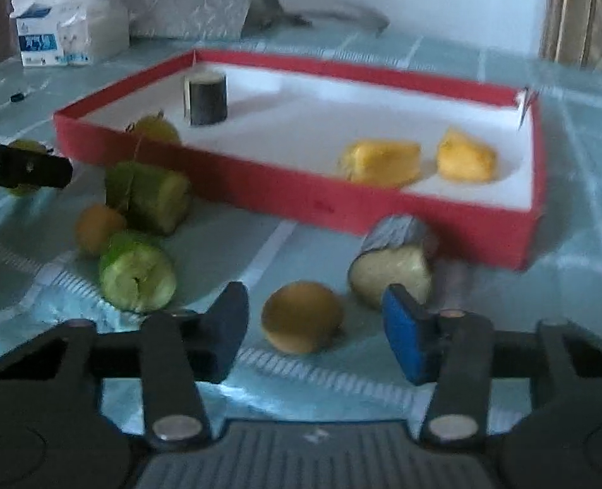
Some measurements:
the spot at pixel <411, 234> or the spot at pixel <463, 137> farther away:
The spot at pixel <463, 137>.
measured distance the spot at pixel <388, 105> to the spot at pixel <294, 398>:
287 mm.
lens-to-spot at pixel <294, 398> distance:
164 mm.
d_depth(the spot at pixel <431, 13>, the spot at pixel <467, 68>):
237 mm.
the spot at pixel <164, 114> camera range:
372 mm.
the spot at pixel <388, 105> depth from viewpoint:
381 mm.
